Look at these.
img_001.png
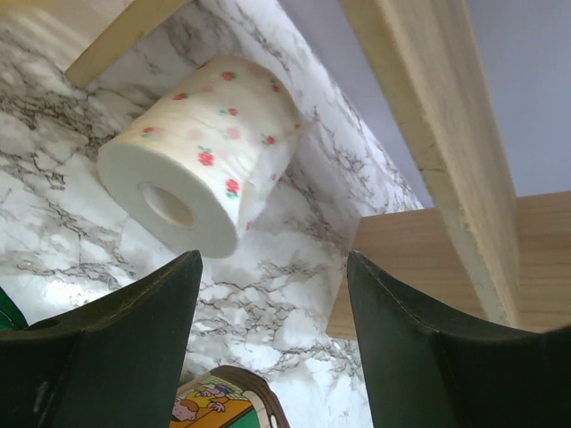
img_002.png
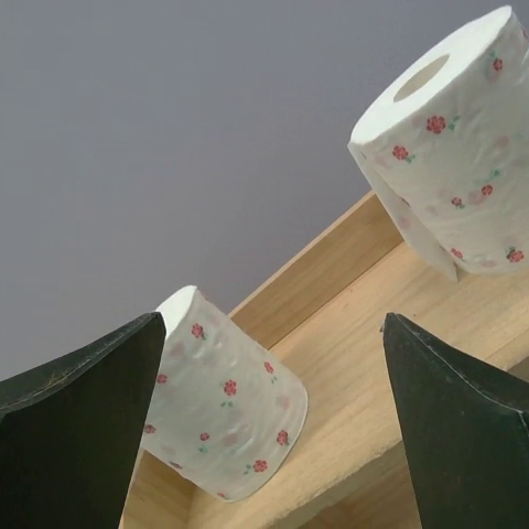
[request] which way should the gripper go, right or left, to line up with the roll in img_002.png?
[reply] right
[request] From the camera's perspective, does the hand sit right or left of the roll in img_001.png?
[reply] right
